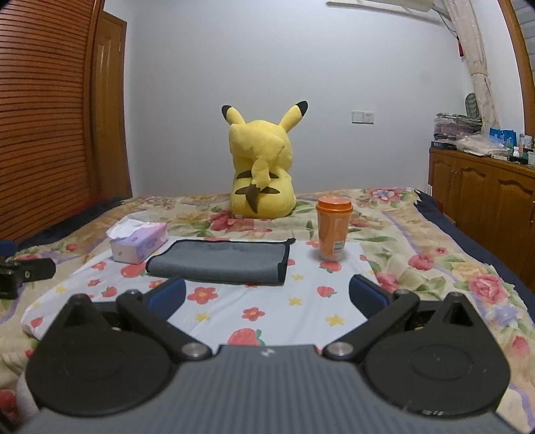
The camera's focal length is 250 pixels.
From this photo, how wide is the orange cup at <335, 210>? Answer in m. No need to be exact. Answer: 0.06m
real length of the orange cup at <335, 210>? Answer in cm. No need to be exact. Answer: 14cm
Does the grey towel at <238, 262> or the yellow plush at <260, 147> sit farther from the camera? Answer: the yellow plush
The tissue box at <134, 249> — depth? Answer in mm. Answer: 518mm
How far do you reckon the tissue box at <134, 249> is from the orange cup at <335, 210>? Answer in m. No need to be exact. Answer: 0.46m
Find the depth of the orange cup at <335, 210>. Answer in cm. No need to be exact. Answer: 50cm
